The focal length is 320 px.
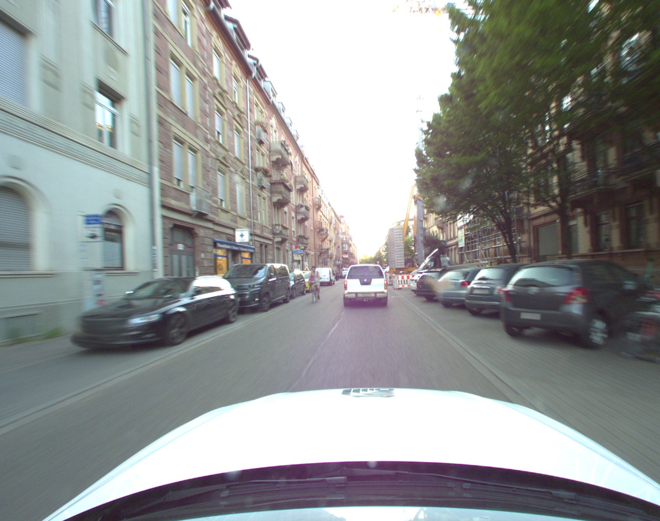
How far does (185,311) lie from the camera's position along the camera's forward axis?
291 inches

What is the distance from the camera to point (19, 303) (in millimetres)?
7994

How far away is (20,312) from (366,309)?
30.5 ft

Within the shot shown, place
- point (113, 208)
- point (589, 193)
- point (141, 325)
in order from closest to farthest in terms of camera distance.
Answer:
1. point (141, 325)
2. point (113, 208)
3. point (589, 193)

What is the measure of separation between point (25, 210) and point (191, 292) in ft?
15.1

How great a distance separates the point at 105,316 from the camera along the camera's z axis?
638cm

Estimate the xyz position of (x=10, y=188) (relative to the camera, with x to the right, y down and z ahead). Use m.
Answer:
(-7.35, -1.64, 8.32)

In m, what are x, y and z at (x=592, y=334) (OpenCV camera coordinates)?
(4.42, 1.24, 4.91)

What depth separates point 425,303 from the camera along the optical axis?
512 inches

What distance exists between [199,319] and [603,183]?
19.7 meters

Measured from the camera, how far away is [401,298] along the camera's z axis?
16016 mm

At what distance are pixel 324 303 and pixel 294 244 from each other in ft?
69.2

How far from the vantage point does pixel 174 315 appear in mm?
7031

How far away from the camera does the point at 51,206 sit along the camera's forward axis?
352 inches

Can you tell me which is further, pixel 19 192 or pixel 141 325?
pixel 19 192

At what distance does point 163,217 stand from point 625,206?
20030mm

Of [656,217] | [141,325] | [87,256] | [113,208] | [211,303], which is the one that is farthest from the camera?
[656,217]

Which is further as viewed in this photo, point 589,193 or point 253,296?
point 589,193

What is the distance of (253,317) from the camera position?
35.3 feet

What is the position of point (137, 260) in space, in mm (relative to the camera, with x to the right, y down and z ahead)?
(-6567, 38, 11834)

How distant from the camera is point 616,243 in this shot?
548 inches

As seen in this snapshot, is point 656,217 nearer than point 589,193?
Yes

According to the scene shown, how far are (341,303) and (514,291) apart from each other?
30.5ft
